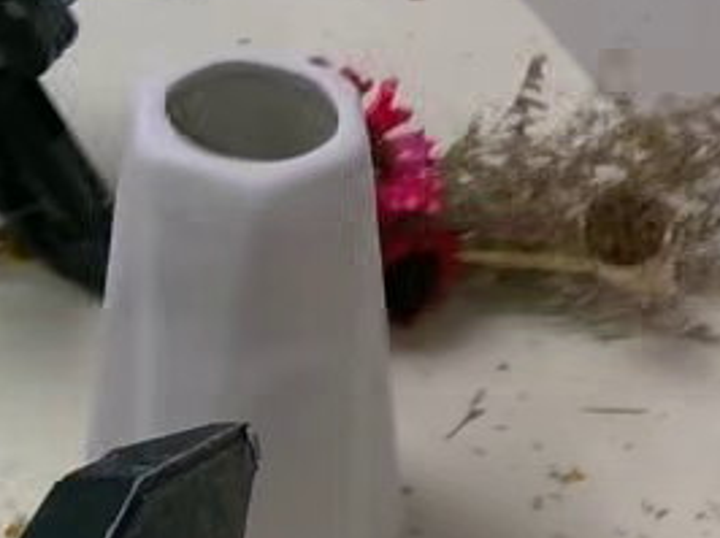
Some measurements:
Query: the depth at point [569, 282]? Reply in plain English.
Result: Measured from the camera, point [569, 282] is 37.7 centimeters away.
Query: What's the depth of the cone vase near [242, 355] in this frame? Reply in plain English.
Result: The depth of the cone vase near [242, 355] is 19.8 centimeters.
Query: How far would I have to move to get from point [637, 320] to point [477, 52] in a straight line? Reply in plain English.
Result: A straight line from point [637, 320] to point [477, 52] would be 17.5 centimeters long.
